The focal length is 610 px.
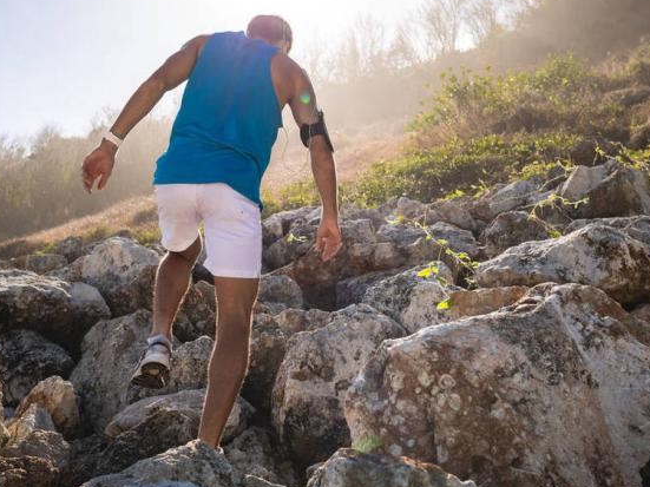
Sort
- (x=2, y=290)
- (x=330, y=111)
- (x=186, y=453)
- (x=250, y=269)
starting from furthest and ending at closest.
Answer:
1. (x=330, y=111)
2. (x=2, y=290)
3. (x=250, y=269)
4. (x=186, y=453)

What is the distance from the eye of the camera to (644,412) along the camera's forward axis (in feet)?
7.38

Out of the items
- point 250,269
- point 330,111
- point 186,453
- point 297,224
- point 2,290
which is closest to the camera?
point 186,453

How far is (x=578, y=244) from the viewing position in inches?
140

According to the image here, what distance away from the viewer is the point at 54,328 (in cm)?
444

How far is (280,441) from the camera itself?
303 cm

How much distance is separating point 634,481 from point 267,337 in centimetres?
208

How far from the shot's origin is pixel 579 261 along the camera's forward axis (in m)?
3.50

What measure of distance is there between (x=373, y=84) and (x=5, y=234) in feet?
108

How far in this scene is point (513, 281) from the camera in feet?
11.7

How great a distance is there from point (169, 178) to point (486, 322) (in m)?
1.59

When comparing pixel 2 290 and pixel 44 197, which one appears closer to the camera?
pixel 2 290

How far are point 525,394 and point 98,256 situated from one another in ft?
13.7

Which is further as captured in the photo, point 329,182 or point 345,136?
point 345,136

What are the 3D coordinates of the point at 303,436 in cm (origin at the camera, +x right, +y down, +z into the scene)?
(-10, 92, 291)

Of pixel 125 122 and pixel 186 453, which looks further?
pixel 125 122

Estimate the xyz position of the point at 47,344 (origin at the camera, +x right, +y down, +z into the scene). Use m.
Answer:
(-1.89, 0.69, 4.20)

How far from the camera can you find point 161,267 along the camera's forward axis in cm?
321

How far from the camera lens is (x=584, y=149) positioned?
9.07m

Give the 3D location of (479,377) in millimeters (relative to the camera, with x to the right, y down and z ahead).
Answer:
(531, 462, 2104)

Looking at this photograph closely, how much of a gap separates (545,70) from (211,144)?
15524mm

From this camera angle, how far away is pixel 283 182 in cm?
1612

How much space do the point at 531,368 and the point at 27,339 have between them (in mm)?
3412
